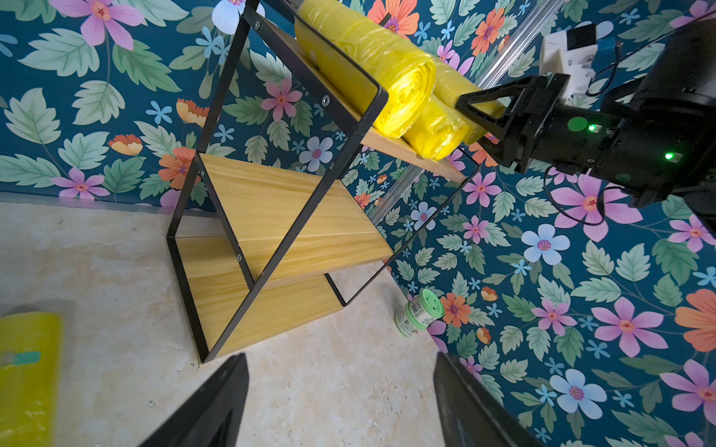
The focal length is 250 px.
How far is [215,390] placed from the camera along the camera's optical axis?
0.241 ft

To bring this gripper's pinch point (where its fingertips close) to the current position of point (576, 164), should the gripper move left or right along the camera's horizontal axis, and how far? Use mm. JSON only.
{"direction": "right", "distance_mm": 218}

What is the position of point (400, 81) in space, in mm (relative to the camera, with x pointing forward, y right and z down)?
(173, 38, -94)

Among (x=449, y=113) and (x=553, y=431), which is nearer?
(x=449, y=113)

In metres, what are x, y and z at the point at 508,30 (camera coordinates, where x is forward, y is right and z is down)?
(0.604, 0.393, -0.442)

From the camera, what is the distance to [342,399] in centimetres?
41.4

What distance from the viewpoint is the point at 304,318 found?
1.516 feet

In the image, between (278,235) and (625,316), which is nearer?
(278,235)

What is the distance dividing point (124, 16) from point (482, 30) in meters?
0.658

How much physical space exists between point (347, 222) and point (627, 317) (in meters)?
0.603

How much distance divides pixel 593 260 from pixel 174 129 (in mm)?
860

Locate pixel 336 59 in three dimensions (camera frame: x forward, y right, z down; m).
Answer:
(0.188, -0.007, -0.117)

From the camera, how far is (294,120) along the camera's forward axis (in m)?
0.500

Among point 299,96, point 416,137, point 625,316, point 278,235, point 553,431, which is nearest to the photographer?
point 416,137

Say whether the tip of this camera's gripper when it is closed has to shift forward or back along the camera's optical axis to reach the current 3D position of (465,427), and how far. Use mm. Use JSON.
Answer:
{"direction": "back", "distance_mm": 20}

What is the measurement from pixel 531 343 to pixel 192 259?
76.3cm

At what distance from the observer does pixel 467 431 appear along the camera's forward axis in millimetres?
75

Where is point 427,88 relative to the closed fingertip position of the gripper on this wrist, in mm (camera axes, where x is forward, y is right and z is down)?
(99, 63, -151)

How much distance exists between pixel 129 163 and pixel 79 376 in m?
0.288

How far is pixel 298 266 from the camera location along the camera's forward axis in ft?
0.985

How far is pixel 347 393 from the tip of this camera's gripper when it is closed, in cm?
39.7

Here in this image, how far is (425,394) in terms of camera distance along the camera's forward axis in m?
0.529

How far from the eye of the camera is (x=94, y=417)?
248 mm

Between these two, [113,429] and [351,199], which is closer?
[113,429]

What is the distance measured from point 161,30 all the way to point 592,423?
1.015 metres

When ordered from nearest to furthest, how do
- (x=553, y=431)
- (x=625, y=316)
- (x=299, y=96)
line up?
(x=299, y=96)
(x=625, y=316)
(x=553, y=431)

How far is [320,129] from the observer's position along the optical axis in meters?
0.544
